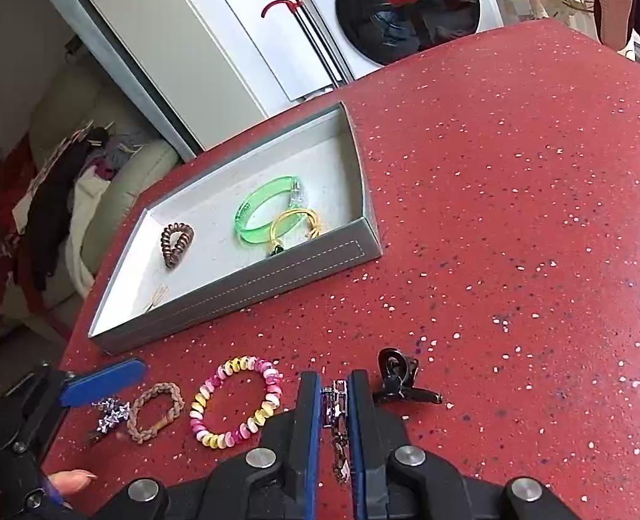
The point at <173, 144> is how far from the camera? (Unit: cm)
123.1
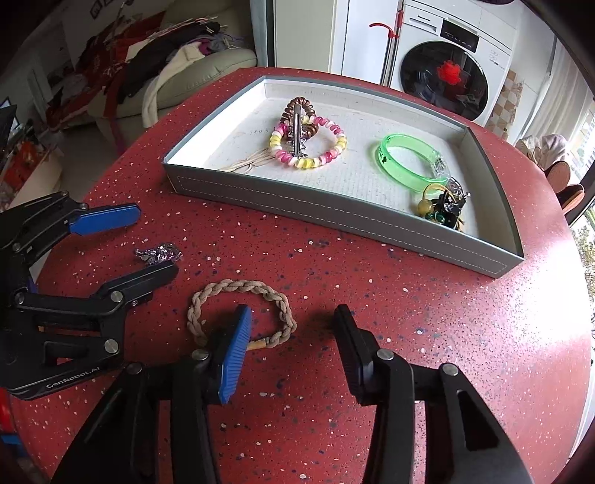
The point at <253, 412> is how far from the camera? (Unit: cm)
10.0
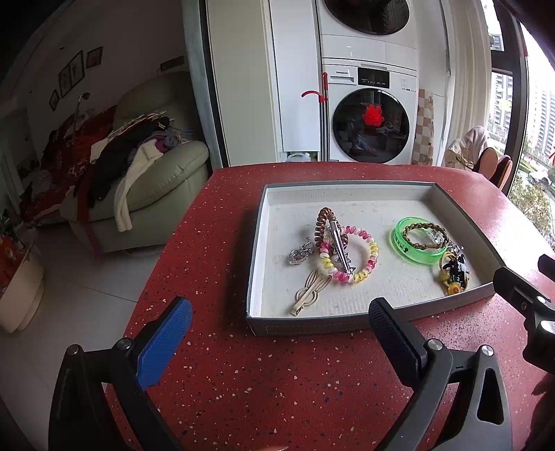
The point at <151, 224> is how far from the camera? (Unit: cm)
87.4
